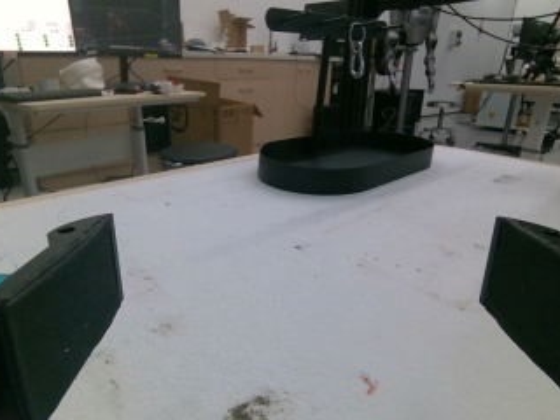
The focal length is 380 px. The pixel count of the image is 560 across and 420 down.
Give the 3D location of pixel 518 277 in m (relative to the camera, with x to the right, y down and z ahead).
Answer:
(0.051, 0.014, 0.084)

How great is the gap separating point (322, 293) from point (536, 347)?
168 mm

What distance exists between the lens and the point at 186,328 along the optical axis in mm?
205

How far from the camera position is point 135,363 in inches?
7.04

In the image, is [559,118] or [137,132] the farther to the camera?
[559,118]

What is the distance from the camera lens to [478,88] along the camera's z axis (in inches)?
85.45

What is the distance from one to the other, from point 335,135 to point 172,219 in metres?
0.36

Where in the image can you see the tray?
(347, 161)

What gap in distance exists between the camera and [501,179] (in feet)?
1.65

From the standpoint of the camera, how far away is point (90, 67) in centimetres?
168.8

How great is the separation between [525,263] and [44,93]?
5.534 ft

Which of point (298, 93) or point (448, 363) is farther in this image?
point (298, 93)

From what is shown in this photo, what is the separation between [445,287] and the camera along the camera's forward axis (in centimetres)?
25.3

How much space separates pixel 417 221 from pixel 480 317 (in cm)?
14.5

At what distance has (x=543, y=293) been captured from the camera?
7.6 centimetres

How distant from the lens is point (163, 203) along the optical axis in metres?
0.38

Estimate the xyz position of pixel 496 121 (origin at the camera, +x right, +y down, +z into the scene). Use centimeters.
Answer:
(213.5, -87.6, 384.3)

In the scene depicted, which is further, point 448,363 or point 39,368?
point 448,363
